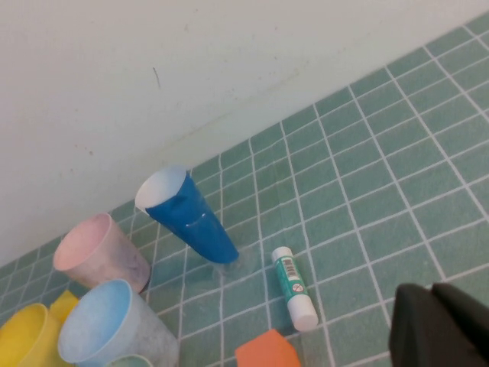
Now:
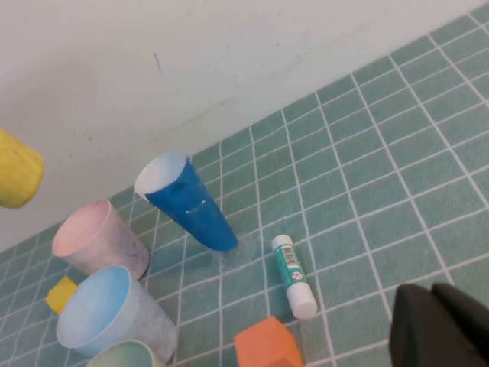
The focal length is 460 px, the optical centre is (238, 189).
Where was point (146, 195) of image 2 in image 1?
[146, 209]
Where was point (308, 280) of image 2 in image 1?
[308, 292]
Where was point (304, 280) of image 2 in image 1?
[305, 292]
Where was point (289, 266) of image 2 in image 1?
[289, 278]
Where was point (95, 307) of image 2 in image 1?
[97, 322]
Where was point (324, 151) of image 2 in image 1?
[323, 162]
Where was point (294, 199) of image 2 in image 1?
[294, 211]
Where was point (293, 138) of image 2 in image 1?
[292, 150]
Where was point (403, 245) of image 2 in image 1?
[402, 256]
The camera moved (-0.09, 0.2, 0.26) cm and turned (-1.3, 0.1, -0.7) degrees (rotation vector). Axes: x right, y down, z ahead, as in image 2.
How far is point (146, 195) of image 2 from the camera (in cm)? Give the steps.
Match in image 1: (146, 209)
Lens distortion: small
Without the rotation = (146, 209) rotated by (1.3, -0.1, 0.7) degrees = (145, 197)
Disparity in y = 197 − 195 = 2 px, too small to triangulate
Depth by eye ≈ 35.3 cm
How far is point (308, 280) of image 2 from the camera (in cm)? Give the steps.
Match in image 1: (308, 292)
Lens distortion: small
Without the rotation = (308, 292) rotated by (1.3, -0.1, 0.7) degrees = (306, 282)
Disparity in x = 306 − 308 = -2 px, too small to triangulate
Depth by eye ≈ 35.7 cm
